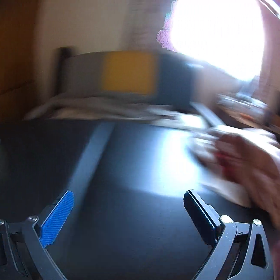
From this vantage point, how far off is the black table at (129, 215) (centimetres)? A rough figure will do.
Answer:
About 23 centimetres.
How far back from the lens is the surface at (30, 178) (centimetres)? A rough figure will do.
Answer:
About 26 centimetres.
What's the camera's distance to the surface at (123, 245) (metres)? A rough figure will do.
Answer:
About 0.18 metres.
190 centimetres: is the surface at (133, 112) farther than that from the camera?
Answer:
No.
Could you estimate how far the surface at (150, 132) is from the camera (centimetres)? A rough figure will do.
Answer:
About 52 centimetres.
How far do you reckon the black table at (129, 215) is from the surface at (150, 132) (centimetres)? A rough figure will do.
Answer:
About 35 centimetres.
